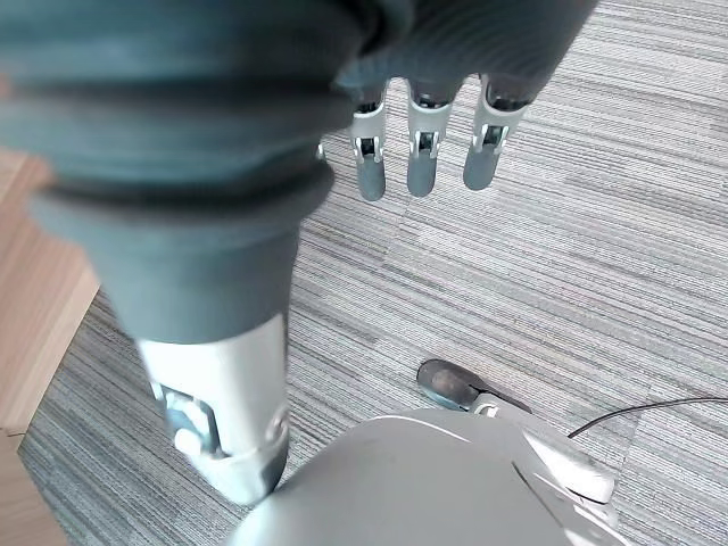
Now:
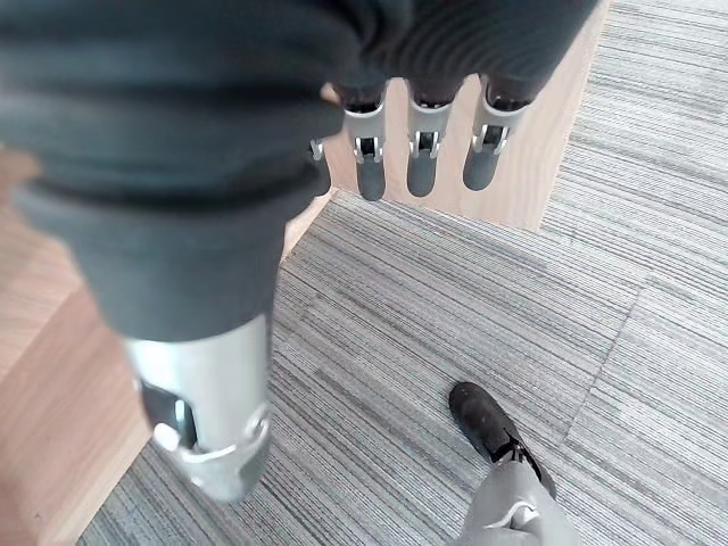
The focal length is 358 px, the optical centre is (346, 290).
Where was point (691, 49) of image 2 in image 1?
out of view
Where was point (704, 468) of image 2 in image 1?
[476, 264]
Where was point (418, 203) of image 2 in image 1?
hidden
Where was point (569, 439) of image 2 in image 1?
[382, 264]
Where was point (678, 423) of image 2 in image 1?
[458, 236]
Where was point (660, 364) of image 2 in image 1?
[447, 196]
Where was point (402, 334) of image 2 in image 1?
hidden
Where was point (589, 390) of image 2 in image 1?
[397, 225]
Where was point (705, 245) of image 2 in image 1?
hidden
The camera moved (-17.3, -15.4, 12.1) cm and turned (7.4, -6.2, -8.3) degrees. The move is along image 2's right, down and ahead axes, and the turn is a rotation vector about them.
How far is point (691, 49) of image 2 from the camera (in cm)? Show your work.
In image 1: out of view, so can't triangulate
Estimated depth: about 68.1 cm
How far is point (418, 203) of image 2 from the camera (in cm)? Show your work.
In image 1: hidden, so can't triangulate
Estimated depth: about 67.2 cm
